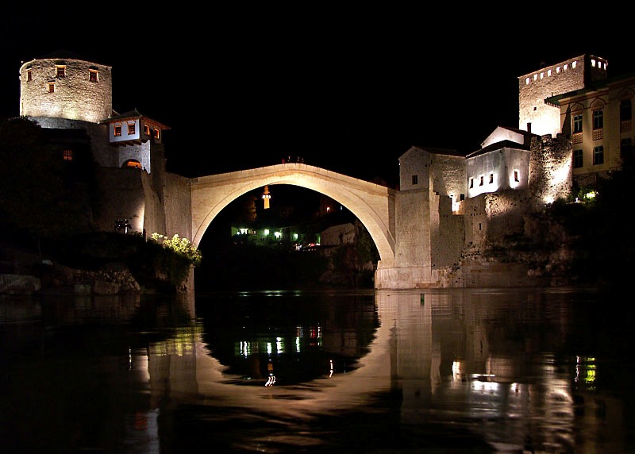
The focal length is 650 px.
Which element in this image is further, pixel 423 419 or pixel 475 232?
pixel 475 232

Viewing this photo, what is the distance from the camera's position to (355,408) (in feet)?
14.6

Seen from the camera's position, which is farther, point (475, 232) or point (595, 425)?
point (475, 232)

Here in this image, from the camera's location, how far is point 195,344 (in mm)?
8766

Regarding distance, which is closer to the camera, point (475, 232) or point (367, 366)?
point (367, 366)

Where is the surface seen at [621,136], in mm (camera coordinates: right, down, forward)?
(20037, -5946, 43156)

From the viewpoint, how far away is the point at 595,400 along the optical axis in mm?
4676

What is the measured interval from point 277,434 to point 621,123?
45.1 m

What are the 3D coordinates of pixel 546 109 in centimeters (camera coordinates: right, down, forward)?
(1812, -933, 5175)

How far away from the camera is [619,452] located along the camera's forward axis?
3367mm

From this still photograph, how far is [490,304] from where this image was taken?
19.5m

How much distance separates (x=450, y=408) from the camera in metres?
4.41

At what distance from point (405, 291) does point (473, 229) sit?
11.4m

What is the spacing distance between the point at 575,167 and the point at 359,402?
4608 cm

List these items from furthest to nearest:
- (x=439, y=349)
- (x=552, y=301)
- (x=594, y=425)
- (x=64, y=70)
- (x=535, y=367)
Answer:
(x=64, y=70) > (x=552, y=301) > (x=439, y=349) > (x=535, y=367) > (x=594, y=425)

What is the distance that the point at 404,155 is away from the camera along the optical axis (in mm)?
50875

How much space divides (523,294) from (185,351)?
865 inches

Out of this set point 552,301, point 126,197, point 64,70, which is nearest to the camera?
point 552,301

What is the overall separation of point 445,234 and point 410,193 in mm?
4273

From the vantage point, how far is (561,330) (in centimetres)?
1031

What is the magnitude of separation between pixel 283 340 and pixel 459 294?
71.6ft

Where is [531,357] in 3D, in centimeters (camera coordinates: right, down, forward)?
(232, 141, 708)

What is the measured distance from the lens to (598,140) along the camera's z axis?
148ft
